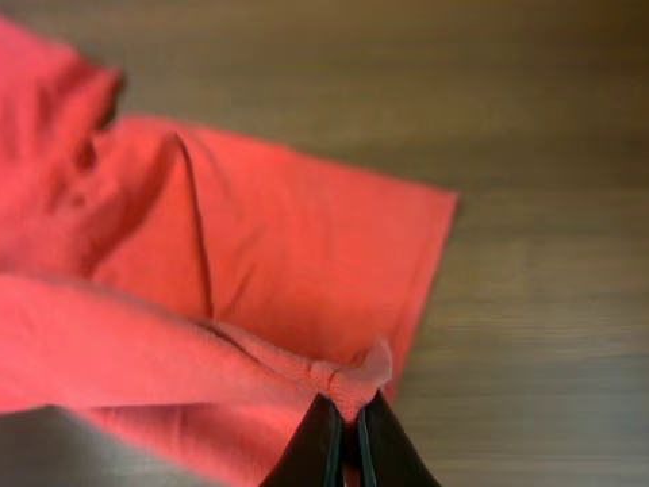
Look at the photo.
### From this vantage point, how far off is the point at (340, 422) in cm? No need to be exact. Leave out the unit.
8

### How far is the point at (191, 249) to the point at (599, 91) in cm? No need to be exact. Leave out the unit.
41

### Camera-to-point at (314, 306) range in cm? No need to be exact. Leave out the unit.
37

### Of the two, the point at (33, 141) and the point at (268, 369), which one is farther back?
point at (33, 141)

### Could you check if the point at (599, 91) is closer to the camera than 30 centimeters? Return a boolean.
False

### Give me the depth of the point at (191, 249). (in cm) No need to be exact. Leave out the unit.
39

